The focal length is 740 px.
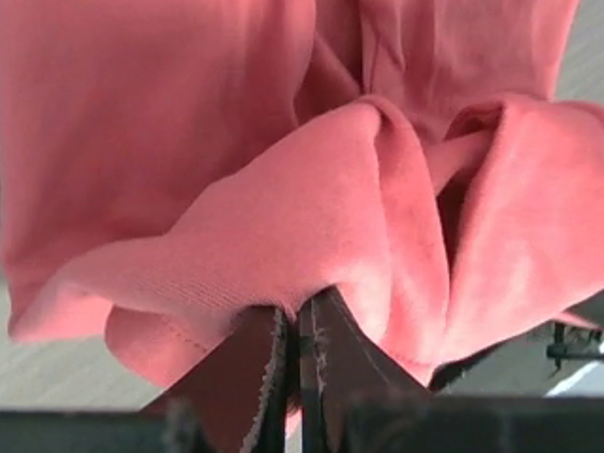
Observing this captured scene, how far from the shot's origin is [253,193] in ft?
0.521

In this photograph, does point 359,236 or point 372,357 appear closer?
point 372,357

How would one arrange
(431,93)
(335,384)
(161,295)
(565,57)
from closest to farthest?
(335,384) < (161,295) < (431,93) < (565,57)

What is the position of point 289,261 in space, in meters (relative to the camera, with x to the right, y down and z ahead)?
(-0.002, 0.006, 0.138)

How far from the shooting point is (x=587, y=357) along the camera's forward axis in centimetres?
55.9

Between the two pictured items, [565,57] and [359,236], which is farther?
[565,57]

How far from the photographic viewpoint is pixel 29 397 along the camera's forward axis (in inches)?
11.06

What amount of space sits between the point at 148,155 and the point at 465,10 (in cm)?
13.5

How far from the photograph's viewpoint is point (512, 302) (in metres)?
0.215

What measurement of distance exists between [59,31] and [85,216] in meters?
0.062

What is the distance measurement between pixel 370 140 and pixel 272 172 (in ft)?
0.098

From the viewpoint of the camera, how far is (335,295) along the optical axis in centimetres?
12.4

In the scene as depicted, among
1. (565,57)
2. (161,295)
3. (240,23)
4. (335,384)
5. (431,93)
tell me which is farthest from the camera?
(565,57)

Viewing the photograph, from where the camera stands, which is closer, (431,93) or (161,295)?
(161,295)

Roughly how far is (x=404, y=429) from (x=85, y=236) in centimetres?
21.3

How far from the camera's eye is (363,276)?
0.148m

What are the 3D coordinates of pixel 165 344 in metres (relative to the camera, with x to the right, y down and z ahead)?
(-0.031, 0.026, 0.169)

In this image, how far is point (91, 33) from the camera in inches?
8.00

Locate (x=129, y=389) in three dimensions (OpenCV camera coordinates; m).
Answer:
(-0.071, 0.066, 0.309)

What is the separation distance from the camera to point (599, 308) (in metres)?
0.239

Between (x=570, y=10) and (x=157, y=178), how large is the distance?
19.3 cm

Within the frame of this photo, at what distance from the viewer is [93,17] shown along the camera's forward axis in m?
0.201

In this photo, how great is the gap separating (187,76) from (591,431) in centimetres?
20.8
